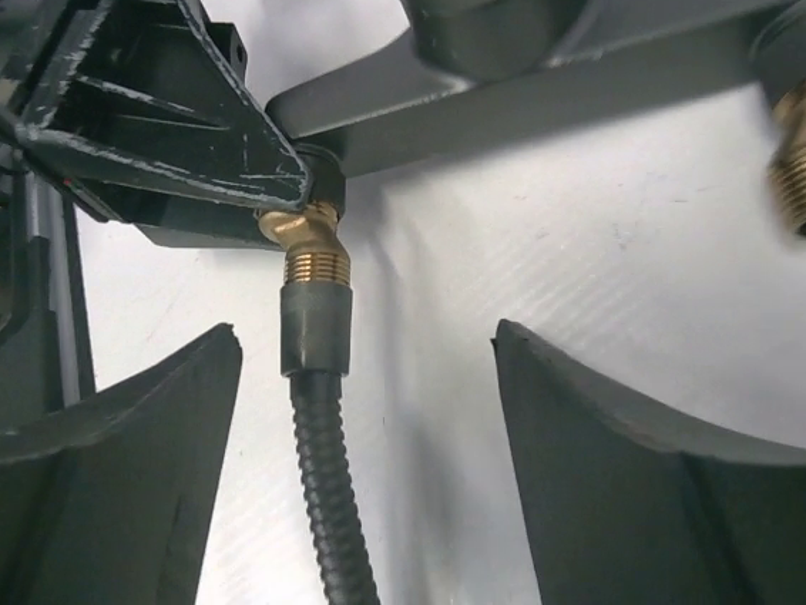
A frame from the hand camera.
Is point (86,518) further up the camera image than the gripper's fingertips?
no
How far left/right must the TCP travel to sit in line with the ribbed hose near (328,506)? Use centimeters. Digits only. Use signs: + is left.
1.1
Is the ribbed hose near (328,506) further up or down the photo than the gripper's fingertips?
down
